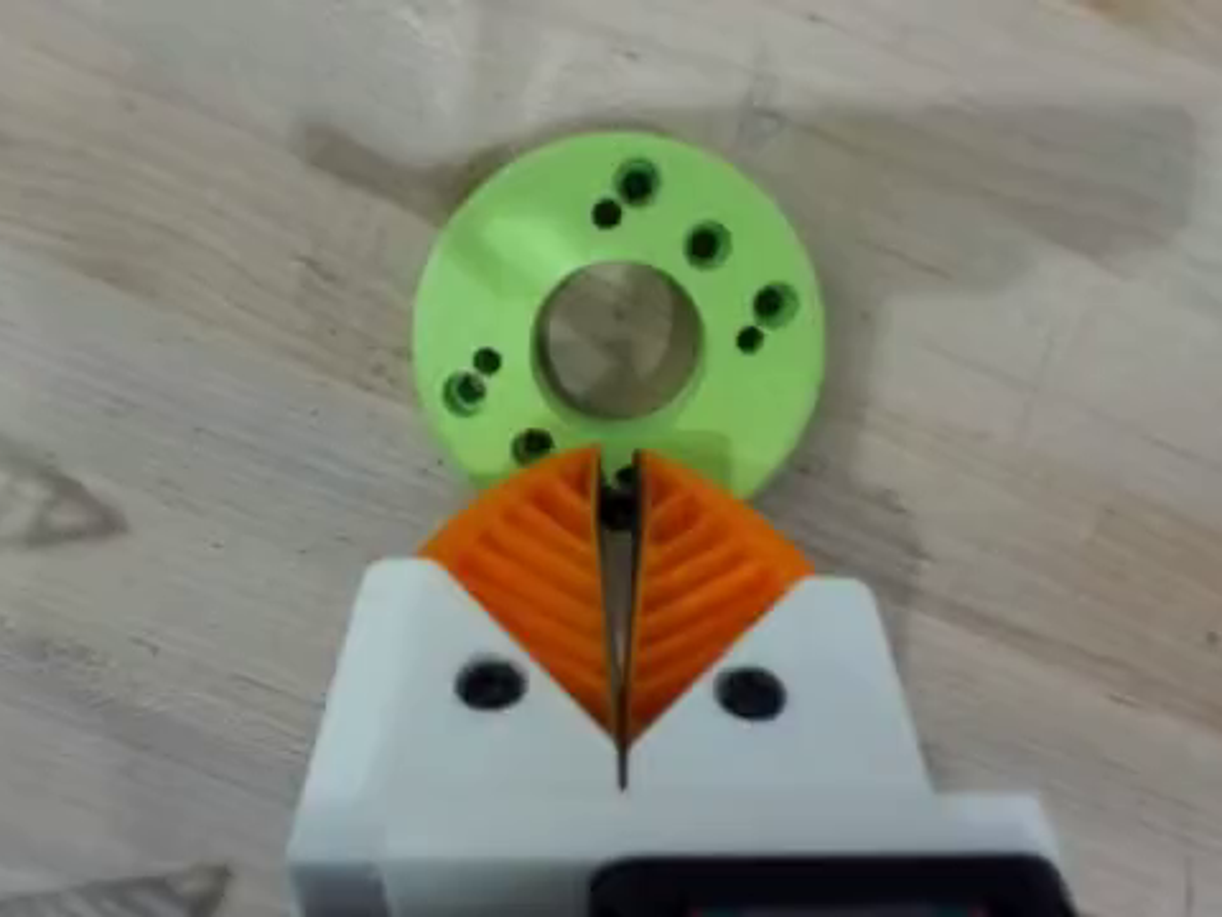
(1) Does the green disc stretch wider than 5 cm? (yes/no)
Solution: Yes.
